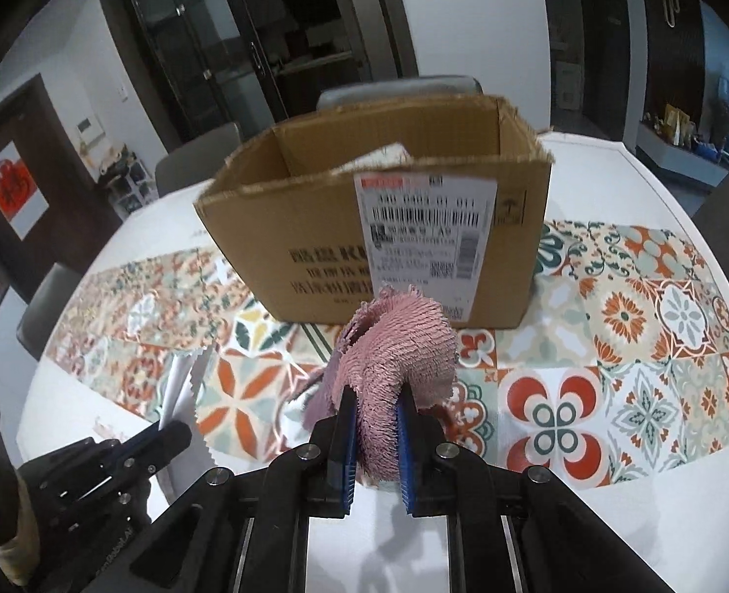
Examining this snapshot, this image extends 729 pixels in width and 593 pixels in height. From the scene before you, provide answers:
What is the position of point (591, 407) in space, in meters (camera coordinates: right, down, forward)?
(0.170, 0.081, 0.169)

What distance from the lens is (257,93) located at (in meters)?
2.355

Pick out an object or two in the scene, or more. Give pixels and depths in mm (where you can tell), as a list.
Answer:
- white cloth [184, 382]: 146 mm
- fluffy pink cloth [400, 344]
- box [376, 159]

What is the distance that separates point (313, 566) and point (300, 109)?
3733 millimetres

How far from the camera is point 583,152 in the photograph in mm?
391

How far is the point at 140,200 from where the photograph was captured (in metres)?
1.571

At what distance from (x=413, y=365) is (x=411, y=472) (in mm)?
56

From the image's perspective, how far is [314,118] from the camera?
10.18 inches

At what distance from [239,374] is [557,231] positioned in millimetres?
372

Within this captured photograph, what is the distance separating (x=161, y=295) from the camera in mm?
404

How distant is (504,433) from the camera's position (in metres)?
0.180

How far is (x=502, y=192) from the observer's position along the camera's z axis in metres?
0.136

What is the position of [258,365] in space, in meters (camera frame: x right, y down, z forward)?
(-0.102, 0.065, 0.272)

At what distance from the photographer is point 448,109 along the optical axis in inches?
8.82

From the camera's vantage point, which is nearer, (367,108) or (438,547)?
(438,547)

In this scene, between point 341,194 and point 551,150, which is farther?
point 551,150

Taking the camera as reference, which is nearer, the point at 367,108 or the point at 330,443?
the point at 330,443

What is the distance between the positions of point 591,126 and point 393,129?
3.159 meters
